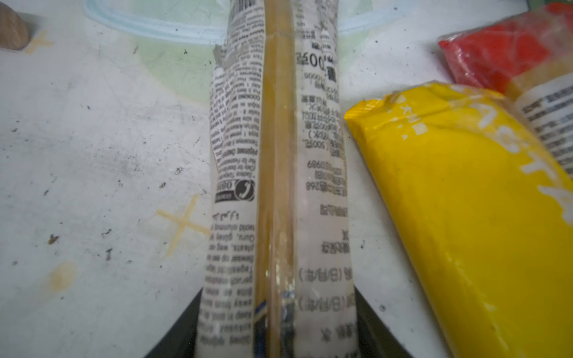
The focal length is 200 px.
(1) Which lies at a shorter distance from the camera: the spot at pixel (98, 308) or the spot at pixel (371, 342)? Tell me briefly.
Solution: The spot at pixel (371, 342) is closer to the camera.
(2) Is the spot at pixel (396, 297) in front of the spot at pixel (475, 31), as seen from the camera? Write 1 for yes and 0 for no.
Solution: 1
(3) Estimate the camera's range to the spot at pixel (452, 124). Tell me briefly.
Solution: It's roughly 9.6 centimeters from the lens.
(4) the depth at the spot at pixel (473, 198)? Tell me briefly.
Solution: The depth is 8.4 centimeters.
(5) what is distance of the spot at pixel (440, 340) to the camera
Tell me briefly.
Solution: Maybe 9.1 centimeters.
